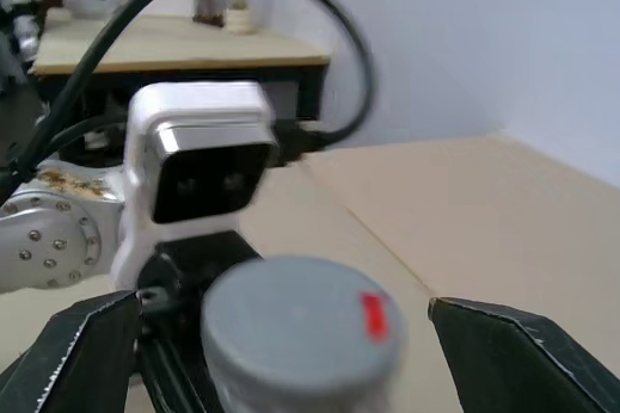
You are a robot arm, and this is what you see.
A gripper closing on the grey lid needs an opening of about 0.043m.
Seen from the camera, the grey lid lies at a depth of 0.100m.
